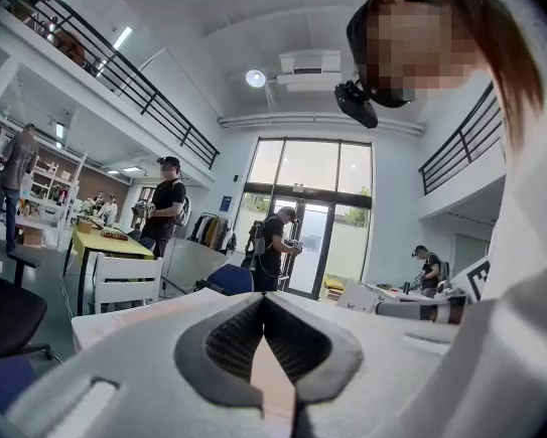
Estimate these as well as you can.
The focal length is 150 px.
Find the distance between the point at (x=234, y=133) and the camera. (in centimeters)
486cm
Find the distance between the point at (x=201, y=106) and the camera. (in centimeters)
369cm
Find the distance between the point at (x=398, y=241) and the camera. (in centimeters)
298cm
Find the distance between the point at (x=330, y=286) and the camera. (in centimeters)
310cm
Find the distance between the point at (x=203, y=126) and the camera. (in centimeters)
397cm
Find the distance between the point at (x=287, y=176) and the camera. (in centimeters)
429cm
